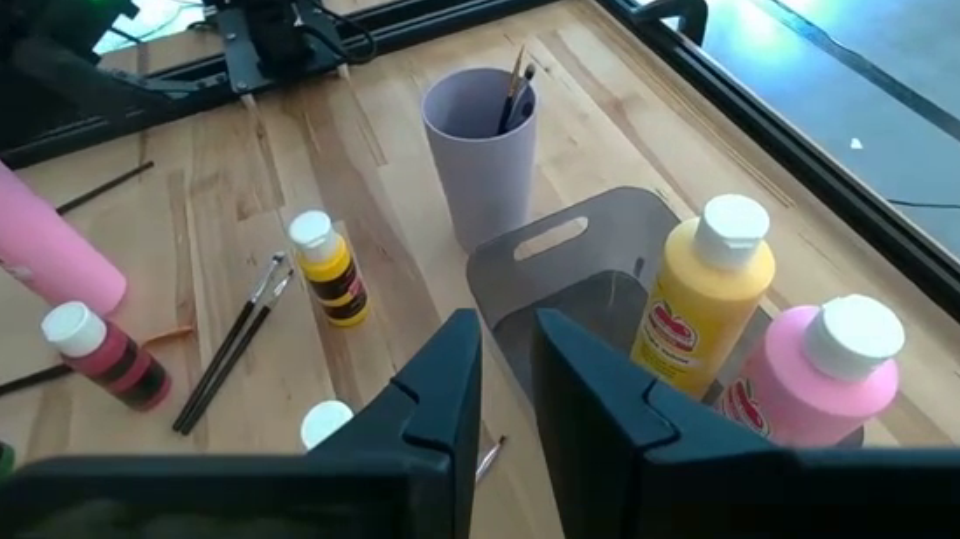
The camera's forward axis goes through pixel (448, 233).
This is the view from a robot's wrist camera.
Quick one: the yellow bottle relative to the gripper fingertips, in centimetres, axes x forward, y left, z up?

(14.9, -10.3, -1.8)

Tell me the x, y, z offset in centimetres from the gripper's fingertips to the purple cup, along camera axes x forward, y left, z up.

(23.9, -0.3, 6.6)

